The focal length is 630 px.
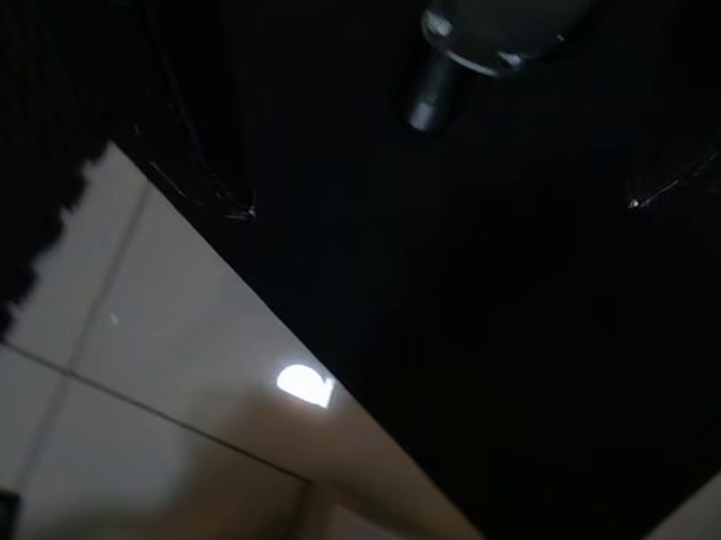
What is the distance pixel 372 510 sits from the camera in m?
0.656

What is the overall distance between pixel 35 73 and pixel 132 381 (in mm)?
315

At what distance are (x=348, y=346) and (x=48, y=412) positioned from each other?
0.331m

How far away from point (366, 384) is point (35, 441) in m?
0.362

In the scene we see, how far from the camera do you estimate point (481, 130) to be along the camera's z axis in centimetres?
62.6

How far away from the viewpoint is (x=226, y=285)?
2.161 feet

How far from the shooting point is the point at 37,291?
0.661 meters

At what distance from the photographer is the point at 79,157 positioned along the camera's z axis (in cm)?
63.4

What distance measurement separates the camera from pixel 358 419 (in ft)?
2.195

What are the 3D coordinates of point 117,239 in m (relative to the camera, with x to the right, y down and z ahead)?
(-0.251, -0.031, 0.655)

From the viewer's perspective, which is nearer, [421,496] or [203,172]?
[203,172]

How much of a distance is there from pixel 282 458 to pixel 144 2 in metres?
0.656

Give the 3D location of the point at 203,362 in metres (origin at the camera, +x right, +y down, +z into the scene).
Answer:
(-0.166, 0.099, 0.667)

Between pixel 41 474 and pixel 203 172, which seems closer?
pixel 203 172

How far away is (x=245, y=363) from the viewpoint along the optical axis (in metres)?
0.666

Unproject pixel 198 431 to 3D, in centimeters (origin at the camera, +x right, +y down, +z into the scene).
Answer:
(-17.4, 17.5, 67.4)

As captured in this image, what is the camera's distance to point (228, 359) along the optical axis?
66.6cm

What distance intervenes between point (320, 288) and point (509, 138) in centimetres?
24.7

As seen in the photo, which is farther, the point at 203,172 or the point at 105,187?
the point at 105,187

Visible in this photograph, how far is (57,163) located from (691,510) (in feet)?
2.523

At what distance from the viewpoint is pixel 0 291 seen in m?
0.639
